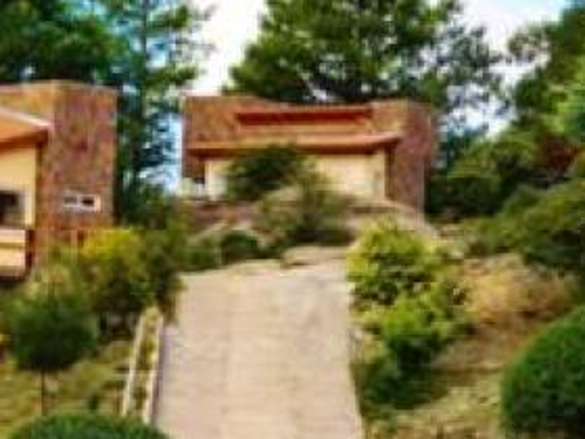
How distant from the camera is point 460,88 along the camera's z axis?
64208mm

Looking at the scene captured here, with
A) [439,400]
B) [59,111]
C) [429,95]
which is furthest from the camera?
[429,95]

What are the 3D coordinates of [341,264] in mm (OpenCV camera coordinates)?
(1048, 960, 46460)

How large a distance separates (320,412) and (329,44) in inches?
1164

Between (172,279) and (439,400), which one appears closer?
(439,400)

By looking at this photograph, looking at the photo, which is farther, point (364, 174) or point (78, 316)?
point (364, 174)

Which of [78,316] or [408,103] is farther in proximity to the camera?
[408,103]

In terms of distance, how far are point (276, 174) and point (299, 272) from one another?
30.0 ft

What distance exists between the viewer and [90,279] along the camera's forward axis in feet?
129

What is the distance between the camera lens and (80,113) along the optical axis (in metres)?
49.4

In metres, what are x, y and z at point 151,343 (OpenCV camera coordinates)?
(-2.39, 2.11, 37.12)

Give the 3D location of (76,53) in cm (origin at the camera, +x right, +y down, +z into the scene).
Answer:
(-598, -460, 6074)

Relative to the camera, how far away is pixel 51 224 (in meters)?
48.5

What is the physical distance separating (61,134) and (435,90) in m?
16.9

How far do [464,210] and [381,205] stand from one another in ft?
8.61

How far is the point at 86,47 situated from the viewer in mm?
60914

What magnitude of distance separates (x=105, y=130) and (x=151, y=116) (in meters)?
12.4

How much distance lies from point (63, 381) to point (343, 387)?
15.4ft

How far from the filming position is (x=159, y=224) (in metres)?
49.9

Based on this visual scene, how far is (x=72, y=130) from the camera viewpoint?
161ft

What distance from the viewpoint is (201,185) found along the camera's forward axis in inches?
2345

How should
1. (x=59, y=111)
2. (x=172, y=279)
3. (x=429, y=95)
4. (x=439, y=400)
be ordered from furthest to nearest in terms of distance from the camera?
(x=429, y=95) > (x=59, y=111) > (x=172, y=279) > (x=439, y=400)

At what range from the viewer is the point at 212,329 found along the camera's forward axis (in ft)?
129
